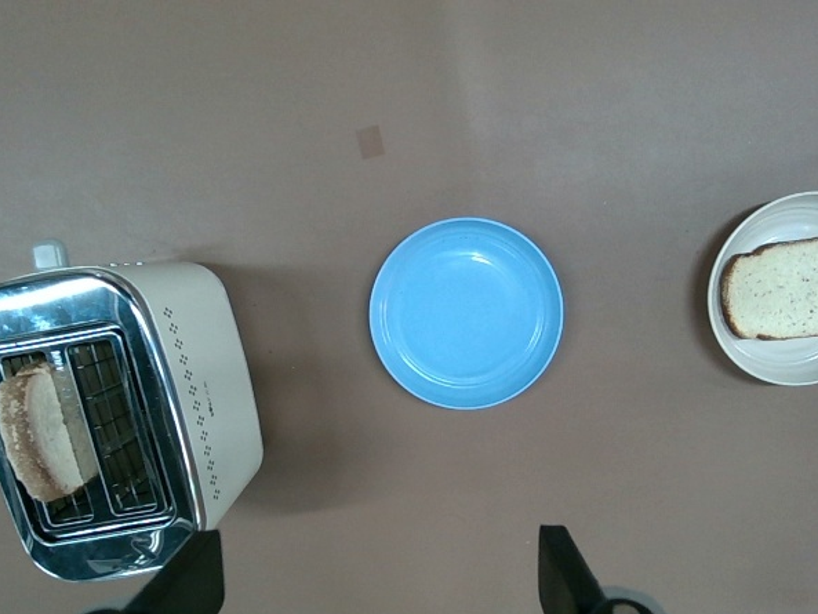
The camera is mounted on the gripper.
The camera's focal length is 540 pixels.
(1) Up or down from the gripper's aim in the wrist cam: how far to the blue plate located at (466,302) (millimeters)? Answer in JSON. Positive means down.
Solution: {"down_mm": -63}
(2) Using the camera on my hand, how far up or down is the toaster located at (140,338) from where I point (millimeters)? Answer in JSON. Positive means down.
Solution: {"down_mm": -40}
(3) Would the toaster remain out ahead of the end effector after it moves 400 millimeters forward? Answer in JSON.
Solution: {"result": false}
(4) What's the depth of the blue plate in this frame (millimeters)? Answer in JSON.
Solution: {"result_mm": 564}
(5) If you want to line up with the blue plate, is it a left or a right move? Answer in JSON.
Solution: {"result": "right"}
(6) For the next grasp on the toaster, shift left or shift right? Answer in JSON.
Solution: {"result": "left"}
